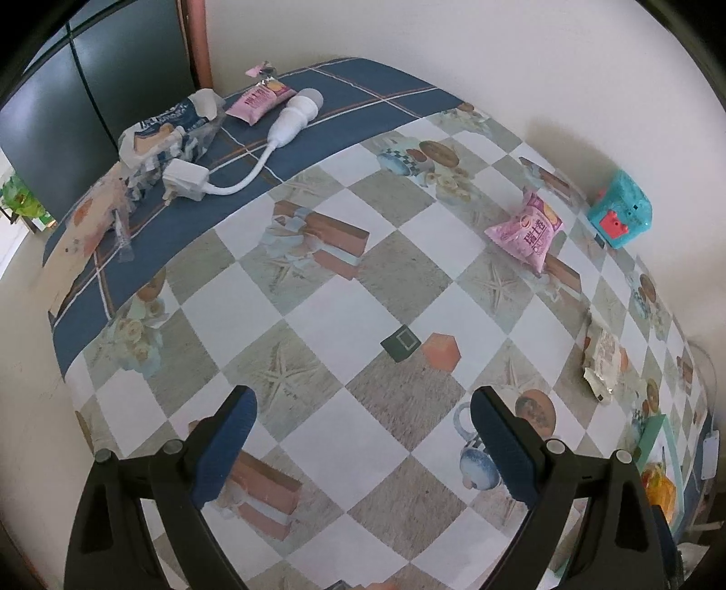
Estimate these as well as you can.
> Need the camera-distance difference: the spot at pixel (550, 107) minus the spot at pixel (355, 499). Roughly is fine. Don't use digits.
Eleven centimetres
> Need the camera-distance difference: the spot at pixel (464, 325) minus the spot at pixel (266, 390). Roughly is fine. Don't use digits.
Three centimetres
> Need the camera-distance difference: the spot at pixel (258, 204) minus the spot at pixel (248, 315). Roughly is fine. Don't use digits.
Four centimetres
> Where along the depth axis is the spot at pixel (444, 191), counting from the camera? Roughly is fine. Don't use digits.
Twenty-six centimetres
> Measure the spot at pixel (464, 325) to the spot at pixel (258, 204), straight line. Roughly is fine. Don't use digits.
Twenty-one centimetres
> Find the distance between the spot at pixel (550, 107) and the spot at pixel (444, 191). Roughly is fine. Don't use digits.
Twenty-eight centimetres
